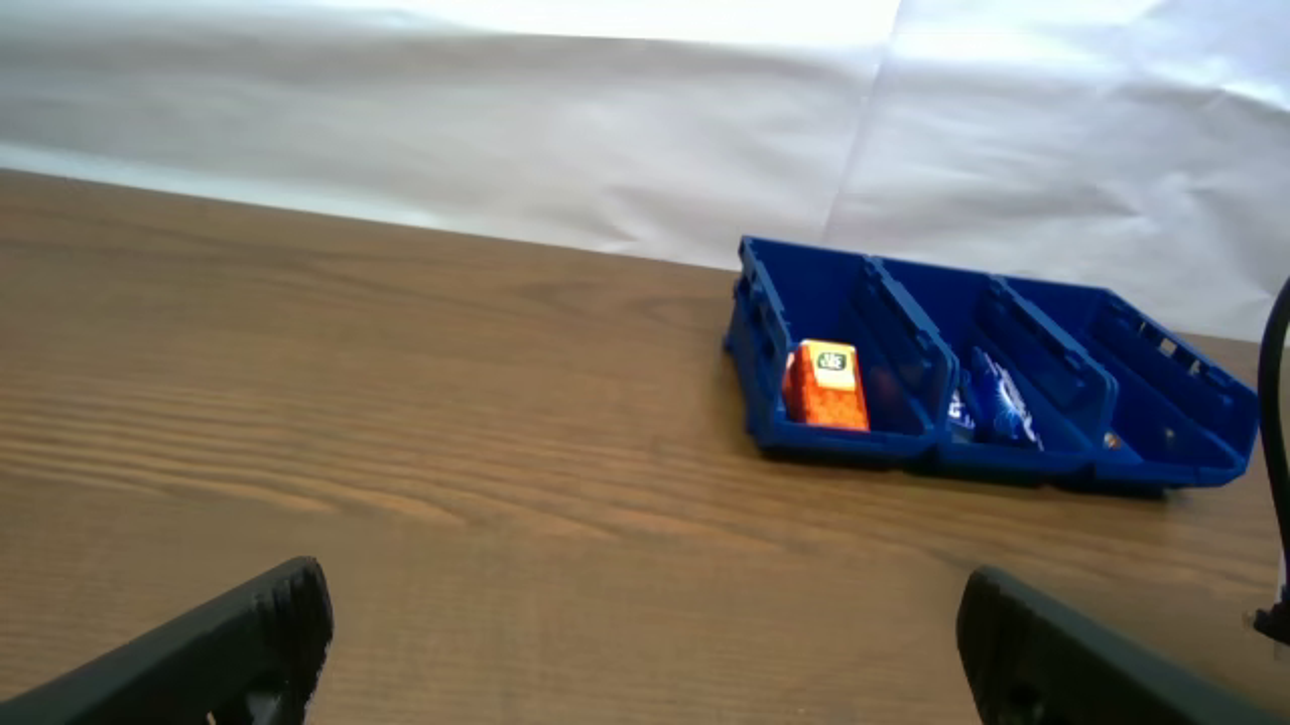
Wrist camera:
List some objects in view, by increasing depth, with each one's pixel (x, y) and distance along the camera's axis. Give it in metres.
blue plastic bin: [1115, 399]; 0.375 m
orange box: [823, 381]; 0.391 m
blue snack packet: [1004, 417]; 0.397 m

